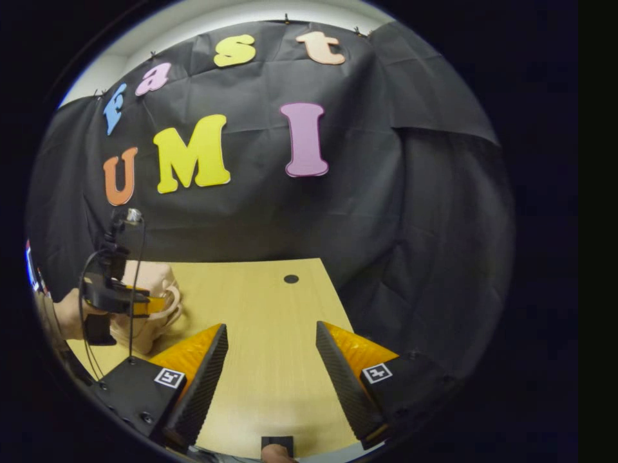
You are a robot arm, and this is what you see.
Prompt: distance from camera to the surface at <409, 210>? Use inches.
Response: The camera is 33.1 in from the surface at <409, 210>.

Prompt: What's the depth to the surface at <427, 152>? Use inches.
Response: Depth: 26.1 in.

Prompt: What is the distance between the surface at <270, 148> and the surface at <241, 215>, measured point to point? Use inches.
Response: 12.4 in or so.

